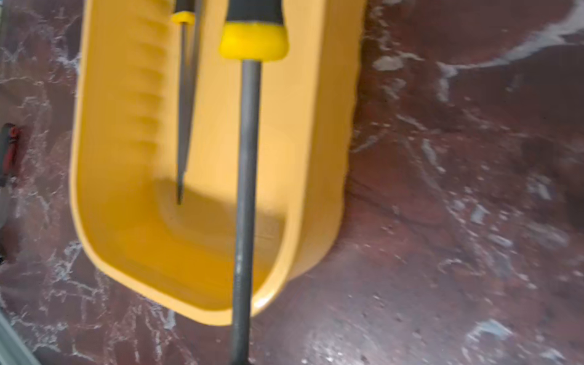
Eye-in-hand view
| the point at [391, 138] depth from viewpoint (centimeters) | 20.6 |
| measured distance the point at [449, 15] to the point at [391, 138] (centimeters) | 5.6 |
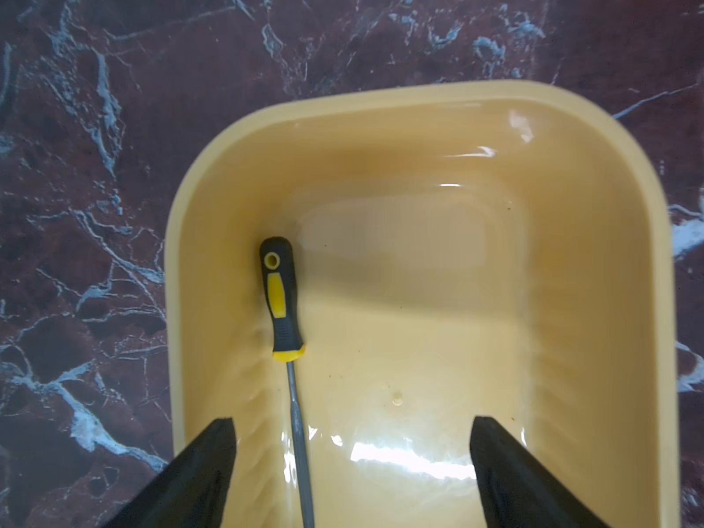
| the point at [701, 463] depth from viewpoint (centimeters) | 15.1 |
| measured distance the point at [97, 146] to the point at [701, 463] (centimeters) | 37.1 |
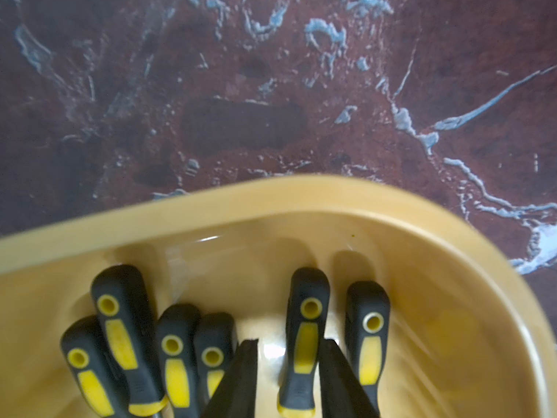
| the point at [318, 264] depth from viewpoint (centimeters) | 10.6 |
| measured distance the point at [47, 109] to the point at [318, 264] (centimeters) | 12.9 |
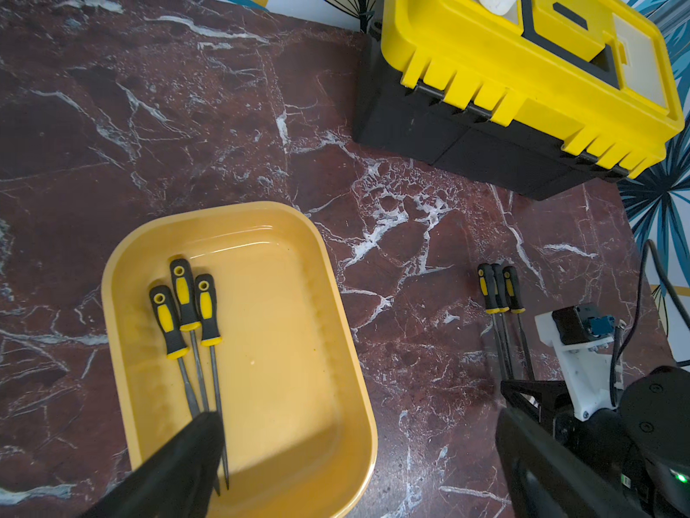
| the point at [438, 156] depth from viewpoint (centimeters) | 38.5 |
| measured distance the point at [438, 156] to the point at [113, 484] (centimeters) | 45.2 |
